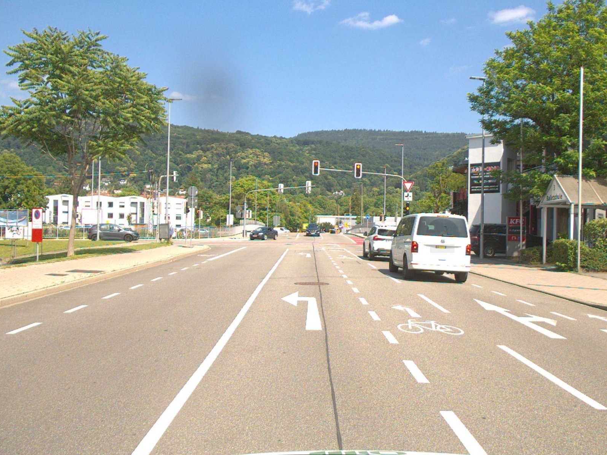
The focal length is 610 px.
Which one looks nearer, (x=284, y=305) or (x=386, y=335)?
(x=386, y=335)

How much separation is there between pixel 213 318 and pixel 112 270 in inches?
383

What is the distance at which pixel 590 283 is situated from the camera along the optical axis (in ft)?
56.6

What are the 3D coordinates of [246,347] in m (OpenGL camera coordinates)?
(-0.71, -1.43, -7.67)

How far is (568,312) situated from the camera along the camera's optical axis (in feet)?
38.5

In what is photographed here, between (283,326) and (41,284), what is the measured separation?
7.52 metres

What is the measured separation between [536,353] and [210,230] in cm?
6612

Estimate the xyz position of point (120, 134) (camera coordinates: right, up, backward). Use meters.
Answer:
(-7.31, 3.54, -24.80)

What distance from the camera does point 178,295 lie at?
1285 cm

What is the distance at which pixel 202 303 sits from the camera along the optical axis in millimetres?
11578

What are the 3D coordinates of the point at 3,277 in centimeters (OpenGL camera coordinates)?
(-730, -116, -1519)

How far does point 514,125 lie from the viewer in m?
29.4

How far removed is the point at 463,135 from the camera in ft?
141

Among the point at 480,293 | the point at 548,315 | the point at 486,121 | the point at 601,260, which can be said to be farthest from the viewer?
the point at 486,121

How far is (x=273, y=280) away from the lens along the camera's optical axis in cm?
1647

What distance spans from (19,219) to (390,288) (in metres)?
30.4

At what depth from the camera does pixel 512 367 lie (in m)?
6.92

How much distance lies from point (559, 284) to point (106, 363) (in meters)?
14.1

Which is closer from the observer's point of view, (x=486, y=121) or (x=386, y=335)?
(x=386, y=335)

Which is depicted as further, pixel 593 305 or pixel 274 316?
pixel 593 305

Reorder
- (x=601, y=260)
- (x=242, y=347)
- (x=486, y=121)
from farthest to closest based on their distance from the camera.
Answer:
(x=486, y=121), (x=601, y=260), (x=242, y=347)

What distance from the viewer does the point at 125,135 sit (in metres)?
25.2

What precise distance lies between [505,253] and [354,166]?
15849mm
